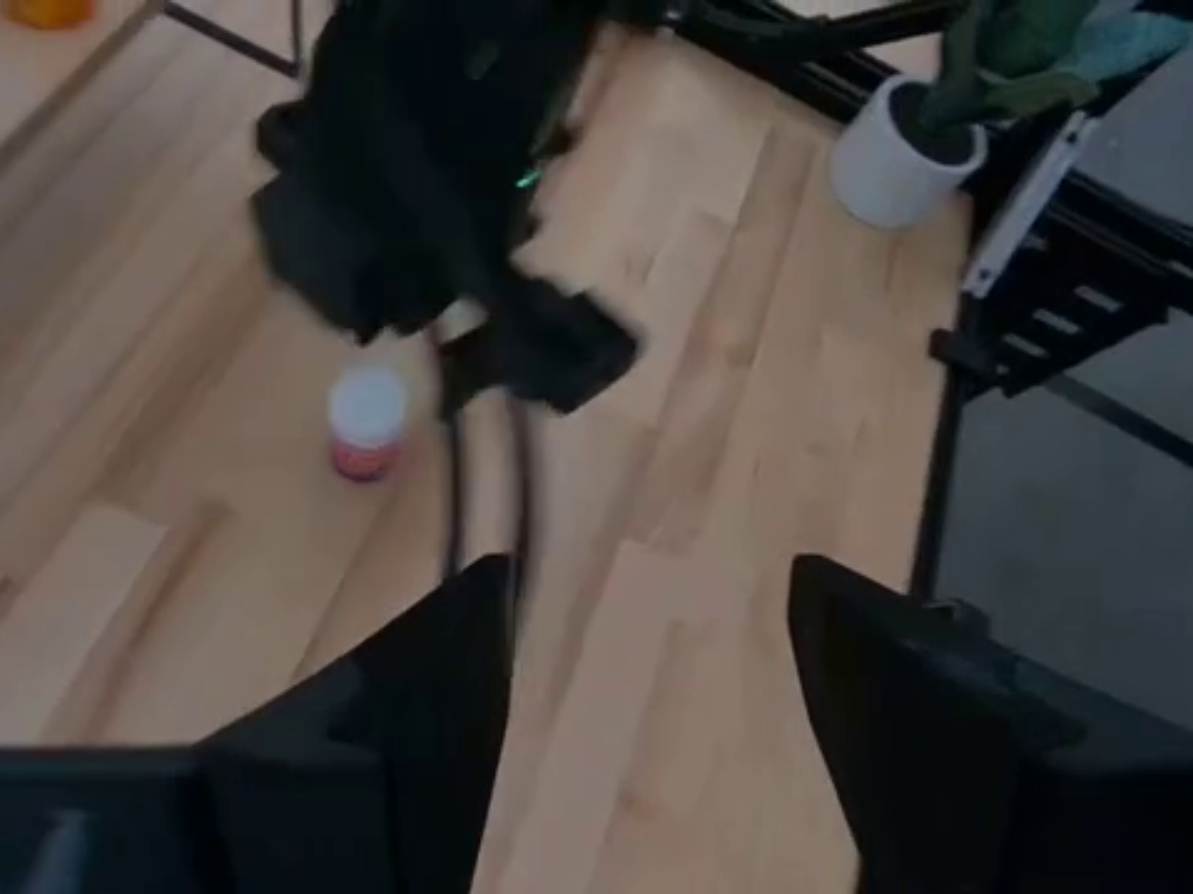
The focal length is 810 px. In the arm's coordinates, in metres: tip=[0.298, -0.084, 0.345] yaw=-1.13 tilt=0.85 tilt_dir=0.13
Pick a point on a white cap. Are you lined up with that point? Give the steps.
White cap: at (369, 389)
Spot straight below the gripper: (388, 777)
Offset right in the picture ≈ -0.035 m
Offset up in the picture ≈ 0.174 m
Picture right, in the arm's axes = (cos(yaw), sin(yaw)) = (cos(-1.13), sin(-1.13)) = (0.427, -0.904)
Picture up, in the arm's axes = (-sin(yaw), cos(yaw)) = (0.904, 0.427)
Move = offset right · picture right + offset up · picture up = -0.035 · (0.427, -0.904) + 0.174 · (0.904, 0.427) = (0.142, 0.106) m
New position = tip + move = (0.298, -0.084) + (0.142, 0.106) = (0.440, 0.022) m
Distance to move = √(0.142² + 0.106²) = 0.177 m
Lined up (within 0.02 m)? 0.177 ≥ 0.02, so no
